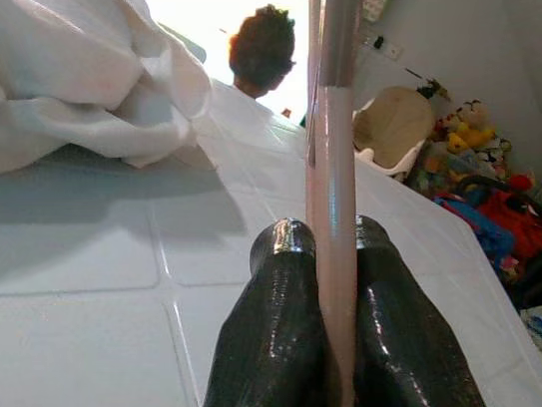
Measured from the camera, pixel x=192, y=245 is 233 millimeters away.
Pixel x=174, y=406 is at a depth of 145 millimeters.
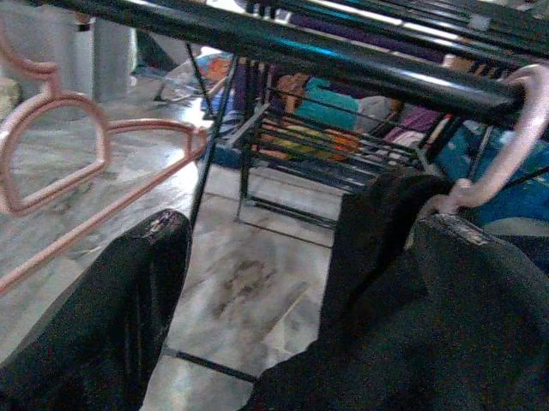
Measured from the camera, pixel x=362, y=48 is 163 millimeters away.
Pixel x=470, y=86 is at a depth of 159 millimeters.
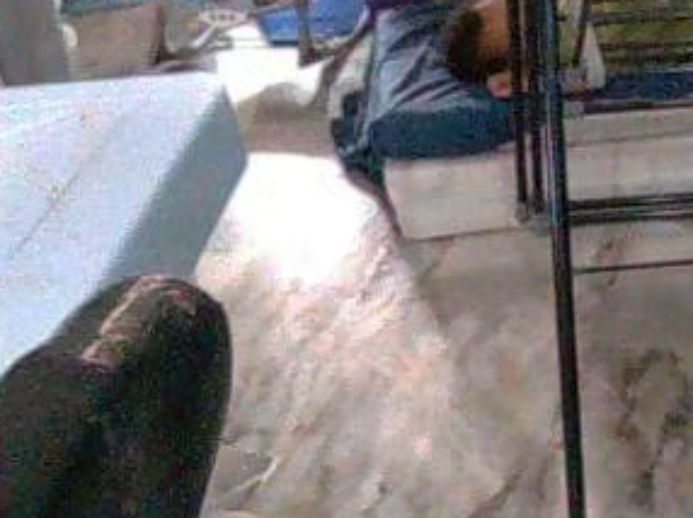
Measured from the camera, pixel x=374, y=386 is 1349 millimeters away.
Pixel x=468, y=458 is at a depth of 1205 millimeters.
